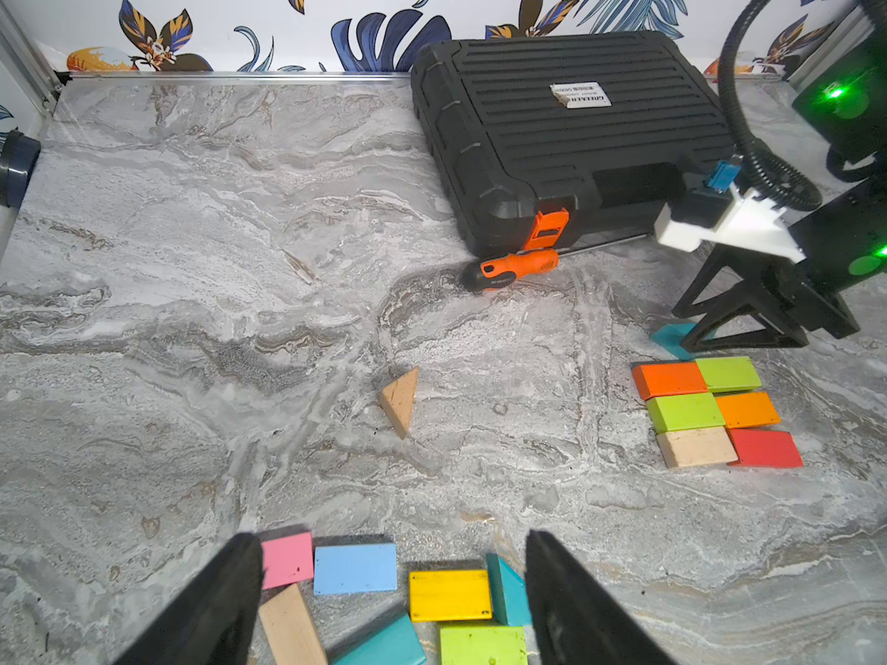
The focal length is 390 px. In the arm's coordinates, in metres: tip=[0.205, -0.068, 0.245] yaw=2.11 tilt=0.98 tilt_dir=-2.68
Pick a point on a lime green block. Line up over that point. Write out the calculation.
Lime green block: at (483, 651)
Where the gripper would land: (365, 560)
Offset right in the picture ≈ 0.084 m
Offset up in the picture ≈ -0.051 m
Picture right, in the arm's axes = (cos(yaw), sin(yaw)) = (cos(2.11), sin(2.11)) = (-0.513, 0.858)
Picture up, in the arm's axes = (-sin(yaw), cos(yaw)) = (-0.858, -0.513)
Move = offset right × picture right + offset up × picture up = 0.084 × (-0.513, 0.858) + (-0.051) × (-0.858, -0.513) = (0.001, 0.098) m
Goal = tip + move = (0.205, -0.068) + (0.001, 0.098) = (0.206, 0.030) m
Distance to move = √(0.001² + 0.098²) = 0.098 m
Already lined up (within 0.02 m)? 0.098 ≥ 0.02, so no
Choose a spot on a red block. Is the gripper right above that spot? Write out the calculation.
Red block: at (765, 448)
Where the gripper would land: (365, 560)
Offset right in the picture ≈ 0.359 m
Offset up in the picture ≈ 0.081 m
Picture right, in the arm's axes = (cos(yaw), sin(yaw)) = (cos(2.11), sin(2.11)) = (-0.513, 0.858)
Picture up, in the arm's axes = (-sin(yaw), cos(yaw)) = (-0.858, -0.513)
Move = offset right × picture right + offset up × picture up = 0.359 × (-0.513, 0.858) + 0.081 × (-0.858, -0.513) = (-0.254, 0.266) m
Goal = tip + move = (0.205, -0.068) + (-0.254, 0.266) = (-0.049, 0.198) m
Distance to move = √((-0.254)² + 0.266²) = 0.368 m
Lined up (within 0.02 m)? 0.368 ≥ 0.02, so no
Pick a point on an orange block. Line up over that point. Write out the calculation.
Orange block: at (659, 379)
Where the gripper would land: (365, 560)
Offset right in the picture ≈ 0.277 m
Offset up in the picture ≈ 0.142 m
Picture right, in the arm's axes = (cos(yaw), sin(yaw)) = (cos(2.11), sin(2.11)) = (-0.513, 0.858)
Picture up, in the arm's axes = (-sin(yaw), cos(yaw)) = (-0.858, -0.513)
Move = offset right × picture right + offset up × picture up = 0.277 × (-0.513, 0.858) + 0.142 × (-0.858, -0.513) = (-0.264, 0.165) m
Goal = tip + move = (0.205, -0.068) + (-0.264, 0.165) = (-0.059, 0.097) m
Distance to move = √((-0.264)² + 0.165²) = 0.311 m
Already lined up (within 0.02 m)? 0.311 ≥ 0.02, so no
